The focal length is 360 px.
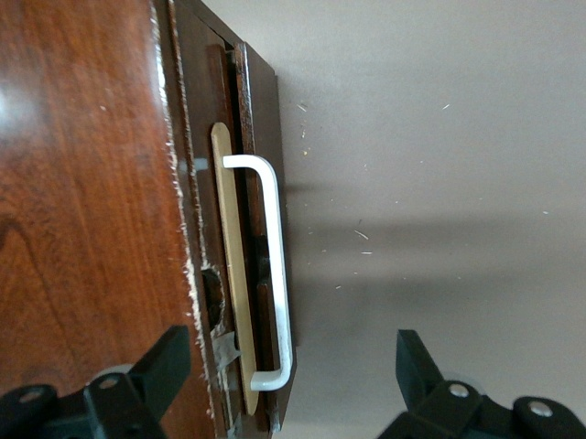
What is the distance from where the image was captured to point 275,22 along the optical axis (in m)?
0.34

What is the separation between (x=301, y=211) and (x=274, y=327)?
0.501 ft

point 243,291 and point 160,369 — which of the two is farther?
point 243,291

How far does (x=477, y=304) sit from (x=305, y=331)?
0.19 meters

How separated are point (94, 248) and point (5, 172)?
0.200 feet

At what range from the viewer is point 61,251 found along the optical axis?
0.627 feet

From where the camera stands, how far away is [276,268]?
23.3cm

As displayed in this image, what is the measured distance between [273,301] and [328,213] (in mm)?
149

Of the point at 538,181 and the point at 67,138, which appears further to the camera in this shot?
the point at 538,181

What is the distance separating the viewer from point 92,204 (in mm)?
182

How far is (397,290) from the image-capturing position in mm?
383

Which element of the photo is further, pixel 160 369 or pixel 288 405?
pixel 288 405

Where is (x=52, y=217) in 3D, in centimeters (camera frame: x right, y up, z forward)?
(-13.0, 0.3, 18.7)

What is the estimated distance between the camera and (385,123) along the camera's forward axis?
348mm

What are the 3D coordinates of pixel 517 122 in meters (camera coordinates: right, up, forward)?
(0.208, 0.095, 0.330)

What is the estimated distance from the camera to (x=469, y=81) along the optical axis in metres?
0.33

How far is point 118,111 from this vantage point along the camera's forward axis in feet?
0.56

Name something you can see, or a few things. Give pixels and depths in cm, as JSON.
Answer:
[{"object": "handle", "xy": [273, 275], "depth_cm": 23.5}]
